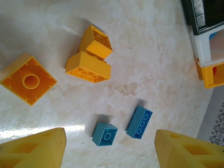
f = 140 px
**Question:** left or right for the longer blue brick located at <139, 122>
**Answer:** Hmm, right.

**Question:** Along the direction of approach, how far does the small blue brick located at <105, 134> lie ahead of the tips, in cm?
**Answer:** 10 cm more.

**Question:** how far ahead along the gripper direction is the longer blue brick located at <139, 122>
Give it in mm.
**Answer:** I'd say 143 mm.

